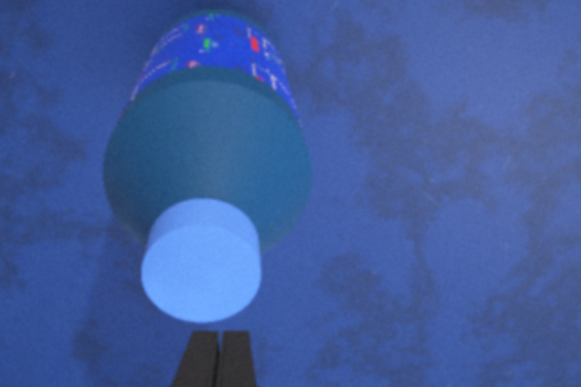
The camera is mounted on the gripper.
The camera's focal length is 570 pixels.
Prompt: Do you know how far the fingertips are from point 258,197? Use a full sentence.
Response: The straight-line distance between the gripper tips and point 258,197 is 4.8 cm.

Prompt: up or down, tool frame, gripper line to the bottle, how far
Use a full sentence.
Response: In the gripper's own frame, the bottle's up/down displacement from the approach line is 3.1 cm up.

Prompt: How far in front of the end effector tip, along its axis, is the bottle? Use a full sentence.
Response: The along-axis distance from the fingertips to the bottle works out to 4.1 cm.

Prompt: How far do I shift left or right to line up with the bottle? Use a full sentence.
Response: Seen from the wrist camera, the bottle is offset from the fingertips by 0.6 cm to the left.

